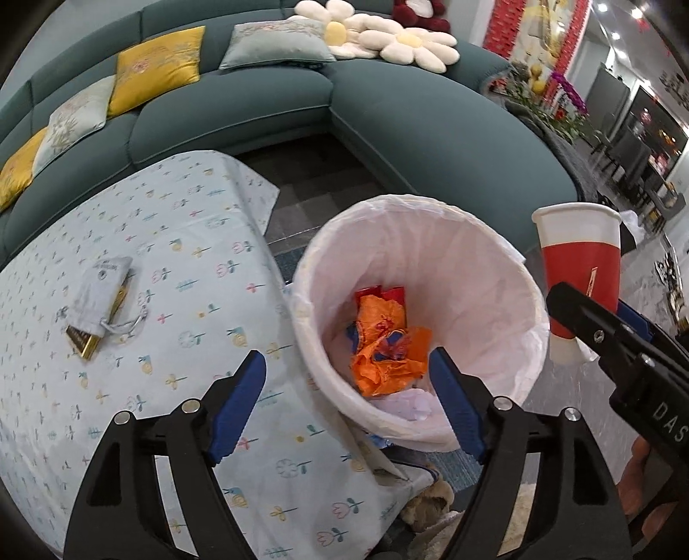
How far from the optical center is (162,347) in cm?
19.1

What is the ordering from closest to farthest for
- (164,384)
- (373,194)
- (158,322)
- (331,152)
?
(164,384) < (158,322) < (373,194) < (331,152)

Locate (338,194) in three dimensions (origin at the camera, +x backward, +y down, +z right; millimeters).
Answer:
(-959, -321, -27)

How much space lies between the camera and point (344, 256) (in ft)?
0.908

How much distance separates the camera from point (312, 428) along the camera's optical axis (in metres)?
0.173

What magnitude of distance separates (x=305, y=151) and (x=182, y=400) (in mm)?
1141

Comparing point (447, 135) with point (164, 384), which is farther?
point (447, 135)

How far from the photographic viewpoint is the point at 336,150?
1108mm

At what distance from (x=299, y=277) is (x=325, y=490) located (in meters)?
0.168

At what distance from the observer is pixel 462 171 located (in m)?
0.472

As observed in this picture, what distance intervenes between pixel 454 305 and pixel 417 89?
0.715 m

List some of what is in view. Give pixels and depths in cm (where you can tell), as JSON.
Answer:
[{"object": "cup", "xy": [581, 266]}, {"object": "grey drawstring pouch", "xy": [101, 292]}, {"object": "flowered cloth", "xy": [129, 241], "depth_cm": 24.7}, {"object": "white liner", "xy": [487, 241], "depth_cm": 27.5}, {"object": "teal sofa", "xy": [388, 116], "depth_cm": 58.3}]

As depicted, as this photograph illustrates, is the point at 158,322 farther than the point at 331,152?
No

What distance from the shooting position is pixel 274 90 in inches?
26.14

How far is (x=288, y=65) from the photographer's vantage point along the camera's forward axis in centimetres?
73.6

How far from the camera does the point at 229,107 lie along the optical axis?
62.5 cm

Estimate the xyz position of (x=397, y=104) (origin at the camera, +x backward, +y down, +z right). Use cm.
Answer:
(-59.2, -47.0, 13.9)

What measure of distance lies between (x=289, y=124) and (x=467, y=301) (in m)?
0.780
